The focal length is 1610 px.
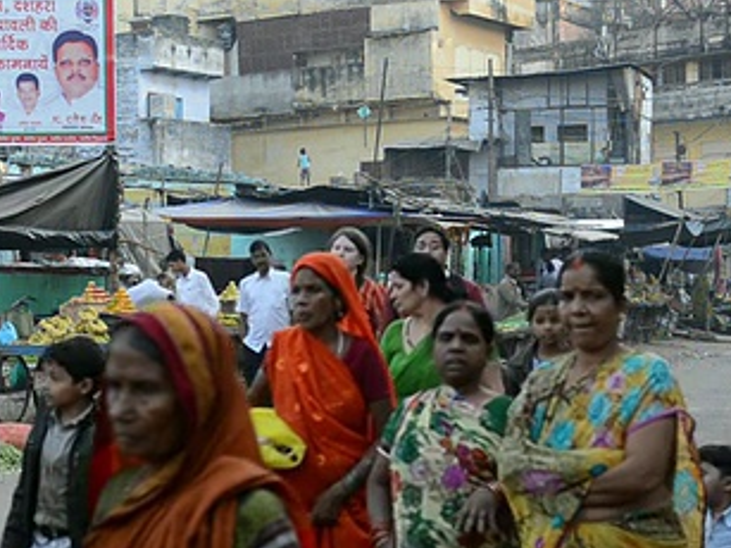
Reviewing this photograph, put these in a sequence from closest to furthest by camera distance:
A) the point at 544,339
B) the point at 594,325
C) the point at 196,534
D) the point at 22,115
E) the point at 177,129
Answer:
the point at 196,534 < the point at 594,325 < the point at 544,339 < the point at 22,115 < the point at 177,129

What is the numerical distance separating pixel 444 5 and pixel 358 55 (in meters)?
2.87

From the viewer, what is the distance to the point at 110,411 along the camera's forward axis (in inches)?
106

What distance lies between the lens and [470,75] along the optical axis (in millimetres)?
48442

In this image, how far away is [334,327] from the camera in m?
5.60

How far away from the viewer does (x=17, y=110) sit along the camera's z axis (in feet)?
68.3

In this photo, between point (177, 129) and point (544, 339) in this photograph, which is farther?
point (177, 129)

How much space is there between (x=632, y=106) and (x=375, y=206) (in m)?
20.7

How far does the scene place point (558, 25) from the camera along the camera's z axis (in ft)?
169

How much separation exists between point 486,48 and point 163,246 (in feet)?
64.2

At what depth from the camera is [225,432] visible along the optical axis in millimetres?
2699

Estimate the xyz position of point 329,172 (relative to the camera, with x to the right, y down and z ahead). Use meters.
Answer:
(-1.03, -2.92, 46.42)

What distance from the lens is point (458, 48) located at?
4787 centimetres

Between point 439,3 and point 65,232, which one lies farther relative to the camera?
point 439,3

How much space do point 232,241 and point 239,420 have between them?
1237 inches

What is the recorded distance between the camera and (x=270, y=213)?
21927 millimetres

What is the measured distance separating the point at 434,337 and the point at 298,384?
0.77 metres

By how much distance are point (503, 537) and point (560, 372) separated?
525 millimetres

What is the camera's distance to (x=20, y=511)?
527 cm

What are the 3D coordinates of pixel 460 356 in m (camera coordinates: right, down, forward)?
(0.28, 0.24, 4.84)

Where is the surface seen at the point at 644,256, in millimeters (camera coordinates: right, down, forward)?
(6742, -437, 39978)

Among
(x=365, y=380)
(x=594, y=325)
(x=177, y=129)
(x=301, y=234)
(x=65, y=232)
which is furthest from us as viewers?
(x=177, y=129)
